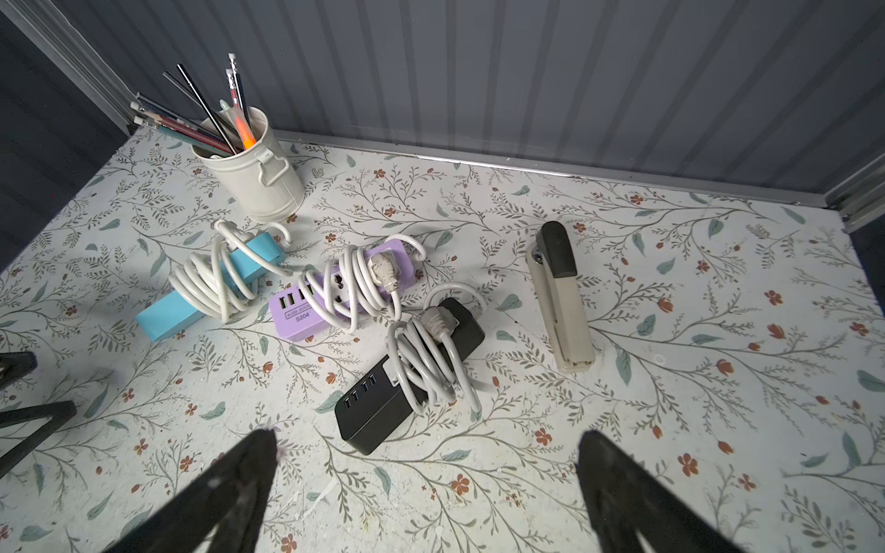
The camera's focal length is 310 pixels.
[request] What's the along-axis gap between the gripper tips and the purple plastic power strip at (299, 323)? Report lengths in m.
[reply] 0.207m
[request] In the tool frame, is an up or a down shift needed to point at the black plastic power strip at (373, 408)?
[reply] down
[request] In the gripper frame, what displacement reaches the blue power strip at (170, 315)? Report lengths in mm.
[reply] 281mm left; 102mm down; 215mm forward
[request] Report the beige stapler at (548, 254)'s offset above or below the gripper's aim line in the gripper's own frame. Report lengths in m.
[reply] 0.046m down
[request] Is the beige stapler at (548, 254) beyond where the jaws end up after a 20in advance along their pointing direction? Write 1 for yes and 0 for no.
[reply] 0
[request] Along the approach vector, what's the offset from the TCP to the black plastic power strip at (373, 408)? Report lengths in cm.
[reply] 13.7cm
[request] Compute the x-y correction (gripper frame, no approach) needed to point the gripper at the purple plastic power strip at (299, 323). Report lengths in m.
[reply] 0.139m left; 0.105m down
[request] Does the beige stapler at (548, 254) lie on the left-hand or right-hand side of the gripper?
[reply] right
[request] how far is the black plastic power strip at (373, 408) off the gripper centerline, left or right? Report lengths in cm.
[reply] 5.2cm left
